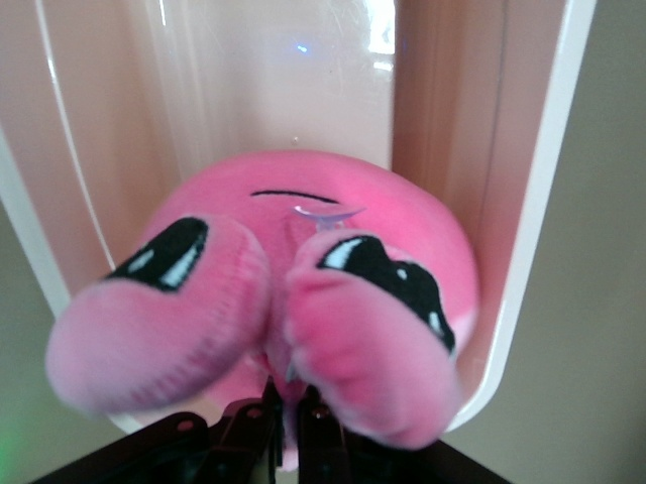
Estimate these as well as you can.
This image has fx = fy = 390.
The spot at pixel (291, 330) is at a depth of 10.7 centimeters.
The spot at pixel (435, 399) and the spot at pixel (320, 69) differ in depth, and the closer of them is the spot at pixel (435, 399).
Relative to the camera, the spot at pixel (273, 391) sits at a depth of 13.2 centimeters.
